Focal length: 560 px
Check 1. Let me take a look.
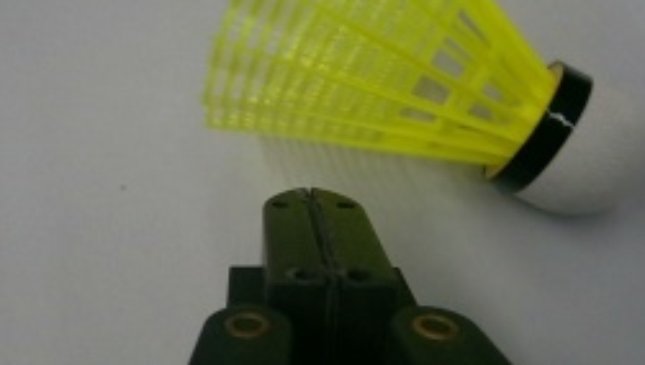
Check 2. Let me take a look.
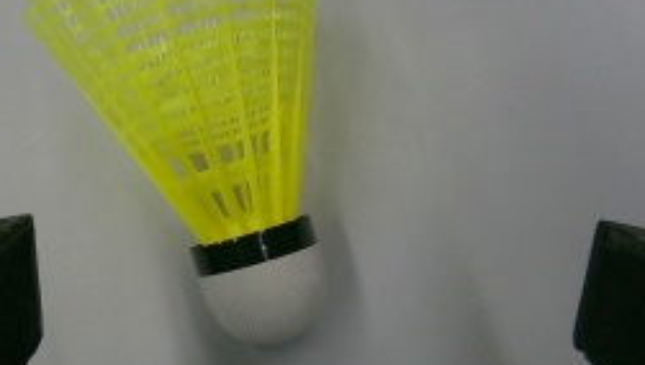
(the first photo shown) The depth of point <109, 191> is 142 mm.
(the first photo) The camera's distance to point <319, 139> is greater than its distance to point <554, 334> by 21 mm.
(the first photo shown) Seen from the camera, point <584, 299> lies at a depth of 118 mm.
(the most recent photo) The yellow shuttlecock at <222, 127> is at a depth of 111 mm.
